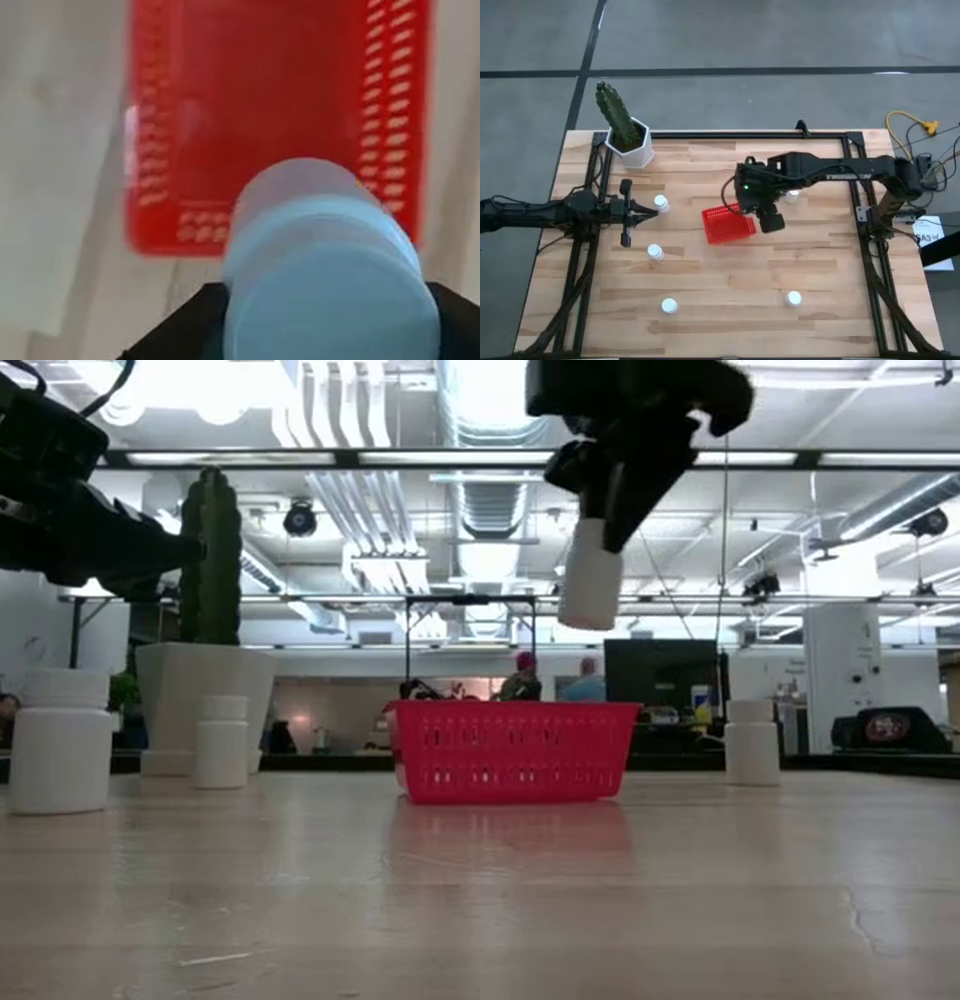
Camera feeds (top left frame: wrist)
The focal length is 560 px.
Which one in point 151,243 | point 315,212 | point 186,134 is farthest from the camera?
point 186,134

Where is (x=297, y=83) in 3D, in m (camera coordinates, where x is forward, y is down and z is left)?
(0.267, -0.045, -0.027)

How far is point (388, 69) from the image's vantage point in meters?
0.241

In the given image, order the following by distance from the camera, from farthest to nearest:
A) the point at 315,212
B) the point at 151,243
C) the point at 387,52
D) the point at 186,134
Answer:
the point at 186,134 → the point at 387,52 → the point at 151,243 → the point at 315,212

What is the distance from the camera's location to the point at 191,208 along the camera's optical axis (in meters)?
0.256

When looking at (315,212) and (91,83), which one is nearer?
(315,212)

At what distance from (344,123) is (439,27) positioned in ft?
0.222

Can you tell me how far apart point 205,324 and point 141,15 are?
0.481 feet

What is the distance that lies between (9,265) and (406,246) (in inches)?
8.51

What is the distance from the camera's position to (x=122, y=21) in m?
0.264

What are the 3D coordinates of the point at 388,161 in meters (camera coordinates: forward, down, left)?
(0.236, -0.008, -0.063)

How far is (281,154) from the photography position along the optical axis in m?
0.268

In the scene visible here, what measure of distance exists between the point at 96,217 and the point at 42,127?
47mm

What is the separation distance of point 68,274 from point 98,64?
0.318 ft

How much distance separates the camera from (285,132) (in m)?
0.268

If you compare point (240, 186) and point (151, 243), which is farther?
point (240, 186)

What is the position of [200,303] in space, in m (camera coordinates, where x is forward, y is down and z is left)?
(0.094, 0.021, 0.007)

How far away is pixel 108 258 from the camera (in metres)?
0.267

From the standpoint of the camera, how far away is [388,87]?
0.241m

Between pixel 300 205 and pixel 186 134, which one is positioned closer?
pixel 300 205

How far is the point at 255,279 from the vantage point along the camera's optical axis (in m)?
0.087

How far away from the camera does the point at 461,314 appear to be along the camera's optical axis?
0.284 ft
